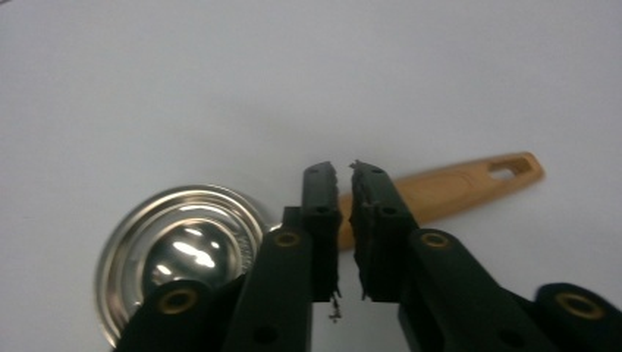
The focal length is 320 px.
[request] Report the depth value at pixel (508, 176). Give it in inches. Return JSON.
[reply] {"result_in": 5.9}
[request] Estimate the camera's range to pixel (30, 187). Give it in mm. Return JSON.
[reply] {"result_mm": 165}
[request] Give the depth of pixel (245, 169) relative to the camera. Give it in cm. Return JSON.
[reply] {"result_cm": 16.7}
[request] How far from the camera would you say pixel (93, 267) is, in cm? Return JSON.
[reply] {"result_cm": 14.8}
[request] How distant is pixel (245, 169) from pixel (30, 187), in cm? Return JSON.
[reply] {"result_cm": 11.3}
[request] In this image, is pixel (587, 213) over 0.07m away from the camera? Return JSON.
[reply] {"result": true}
